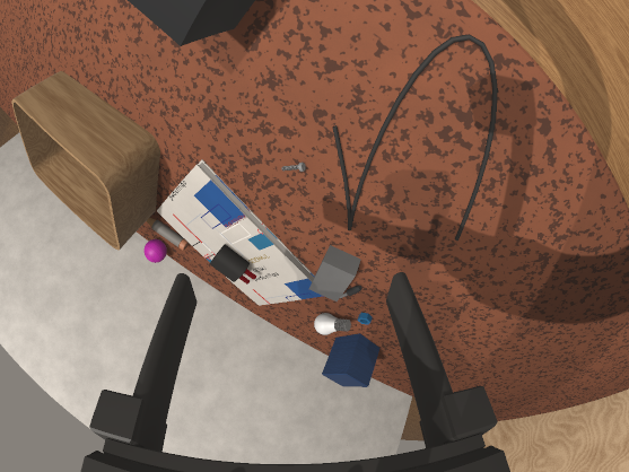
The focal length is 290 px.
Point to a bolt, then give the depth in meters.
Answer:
(295, 167), 0.236 meters

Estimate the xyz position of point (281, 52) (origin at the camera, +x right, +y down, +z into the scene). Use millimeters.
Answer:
(-21, -126, 172)

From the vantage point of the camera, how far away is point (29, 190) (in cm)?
63.4

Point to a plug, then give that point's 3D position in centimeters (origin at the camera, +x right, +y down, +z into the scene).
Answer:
(351, 291), at (4.3, 6.4, 32.9)

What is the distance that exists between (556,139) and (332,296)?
264 millimetres

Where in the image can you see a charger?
(232, 264)

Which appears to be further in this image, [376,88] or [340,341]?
[340,341]

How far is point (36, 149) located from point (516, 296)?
664mm

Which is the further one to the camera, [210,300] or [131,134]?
[210,300]

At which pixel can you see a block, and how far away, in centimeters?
(334, 273), 29.0 centimeters

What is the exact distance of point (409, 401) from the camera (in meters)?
0.93

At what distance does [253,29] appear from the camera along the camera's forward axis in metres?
0.16

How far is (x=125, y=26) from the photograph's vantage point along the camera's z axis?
18.1 centimetres

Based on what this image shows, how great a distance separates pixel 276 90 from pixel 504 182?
0.18m

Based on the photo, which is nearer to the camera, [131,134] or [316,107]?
[316,107]

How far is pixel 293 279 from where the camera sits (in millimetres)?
351

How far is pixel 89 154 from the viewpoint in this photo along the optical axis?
0.23 meters

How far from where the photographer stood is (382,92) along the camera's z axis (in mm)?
171

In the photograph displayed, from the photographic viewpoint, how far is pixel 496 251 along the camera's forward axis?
22.4 cm

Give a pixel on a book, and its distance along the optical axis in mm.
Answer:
(241, 232), 320 mm

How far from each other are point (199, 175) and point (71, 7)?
0.871ft

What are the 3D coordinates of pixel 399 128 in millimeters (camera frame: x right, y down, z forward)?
(58, -73, 185)
